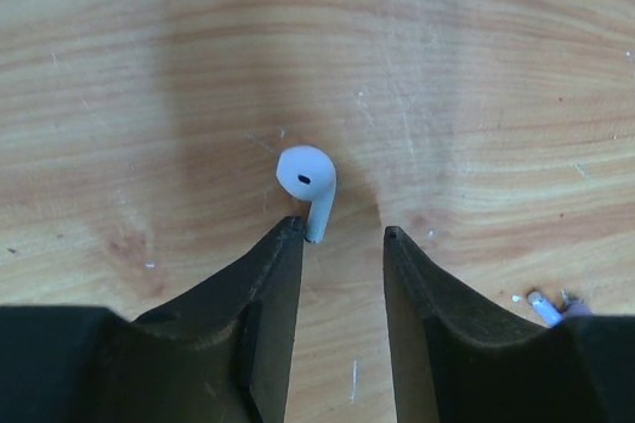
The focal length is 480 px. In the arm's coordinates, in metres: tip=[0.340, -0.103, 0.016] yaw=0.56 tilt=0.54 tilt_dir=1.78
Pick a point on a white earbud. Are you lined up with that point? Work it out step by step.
White earbud: at (305, 168)
Where the gripper would land: (335, 222)
Offset right in the picture ≈ -0.010 m
Offset up in the picture ≈ 0.020 m
Picture right, in the arm's axes = (cos(yaw), sin(yaw)) = (cos(0.56), sin(0.56)) = (0.847, 0.531)
Picture up, in the arm's axes = (-sin(yaw), cos(yaw)) = (-0.531, 0.847)
Move = offset right * picture right + offset up * picture up = -0.010 * (0.847, 0.531) + 0.020 * (-0.531, 0.847) = (-0.019, 0.012) m
New position = tip + move = (0.340, -0.103) + (-0.019, 0.012) = (0.321, -0.091) m
Length of the move = sqrt((-0.019)^2 + 0.012^2) = 0.022 m
Lined up (within 0.02 m)? 0.022 >= 0.02, so no
